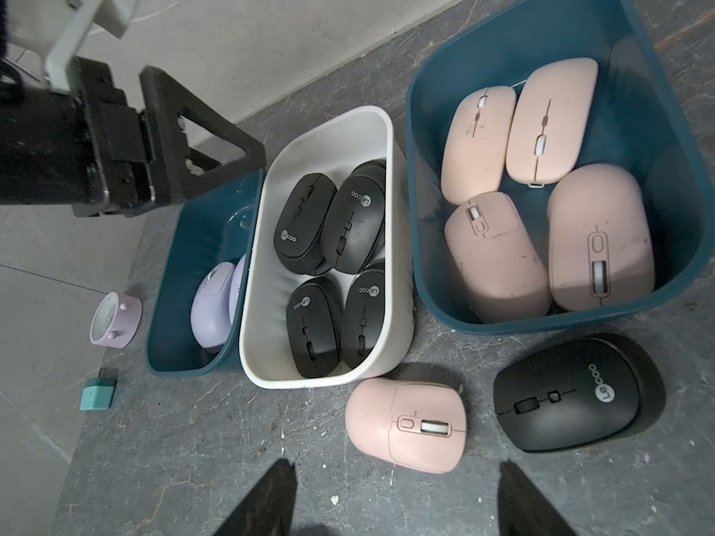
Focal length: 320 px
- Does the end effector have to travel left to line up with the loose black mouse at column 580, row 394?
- No
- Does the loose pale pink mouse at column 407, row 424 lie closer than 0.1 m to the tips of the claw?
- No
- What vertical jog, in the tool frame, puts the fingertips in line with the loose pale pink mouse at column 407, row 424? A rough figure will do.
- It's 4 in down in the gripper's frame.
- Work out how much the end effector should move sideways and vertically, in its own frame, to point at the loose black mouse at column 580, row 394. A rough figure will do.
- You'd move 4 in right and 2 in down.
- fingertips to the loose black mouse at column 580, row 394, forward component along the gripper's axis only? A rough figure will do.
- Around 3 in to go.
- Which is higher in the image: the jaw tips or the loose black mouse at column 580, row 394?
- In the image, the loose black mouse at column 580, row 394 appears higher than the jaw tips.
